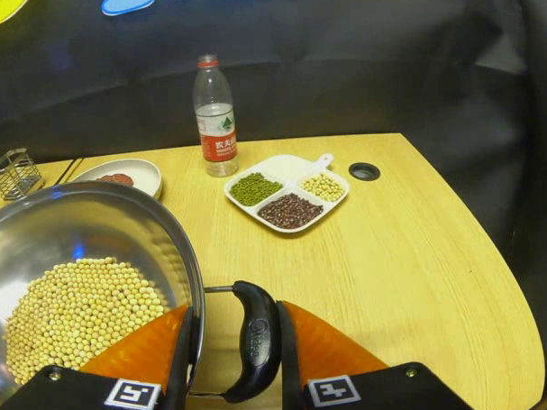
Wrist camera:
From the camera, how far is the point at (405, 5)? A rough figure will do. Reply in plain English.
Approximately 39 cm.
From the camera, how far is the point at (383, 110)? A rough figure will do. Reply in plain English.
Approximately 56 cm.
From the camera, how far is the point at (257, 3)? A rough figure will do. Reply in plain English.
Approximately 40 cm.
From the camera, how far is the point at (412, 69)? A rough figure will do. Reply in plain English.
Approximately 49 cm.
